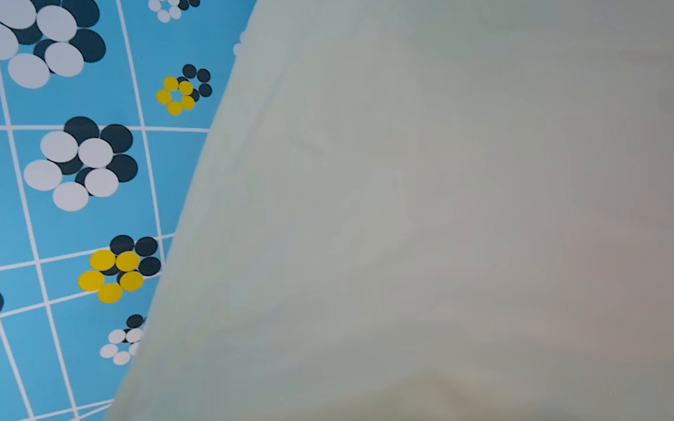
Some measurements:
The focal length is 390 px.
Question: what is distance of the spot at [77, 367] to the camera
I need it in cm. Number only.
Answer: 59

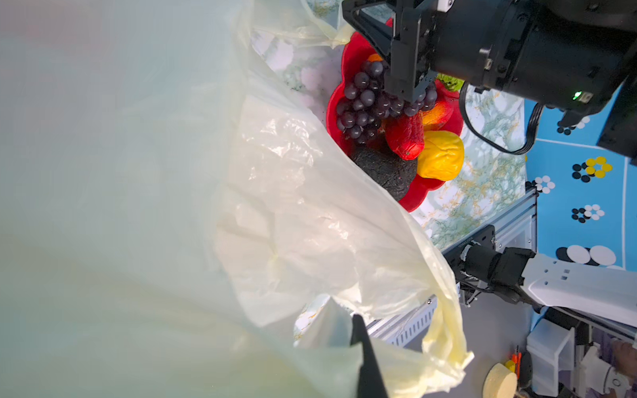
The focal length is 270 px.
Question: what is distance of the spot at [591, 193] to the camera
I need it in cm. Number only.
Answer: 56

